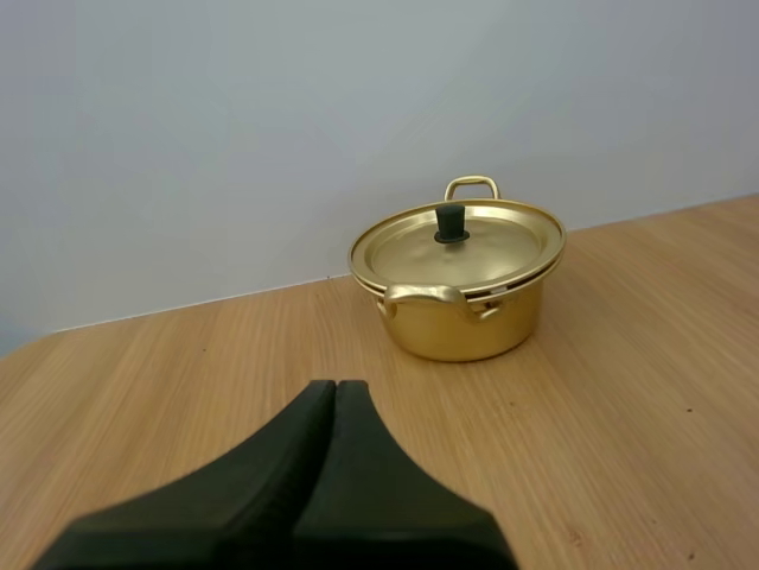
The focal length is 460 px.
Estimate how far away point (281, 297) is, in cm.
48.9
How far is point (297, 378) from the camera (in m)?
0.367
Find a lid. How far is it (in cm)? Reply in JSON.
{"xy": [478, 246], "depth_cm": 35.3}
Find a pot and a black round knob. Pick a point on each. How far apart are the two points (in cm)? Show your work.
Pot: pixel (454, 270), depth: about 32.8 cm
Black round knob: pixel (452, 232), depth: about 35.9 cm
Difference in the image plane: about 3.1 cm
Depth difference = 35.9 - 32.8 = 3.1 cm
Total distance = sqrt(difference in the image plane^2 + depth difference^2) = sqrt(3.1^2 + 3.1^2) = 4.4 cm
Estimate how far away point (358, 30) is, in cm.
39.6
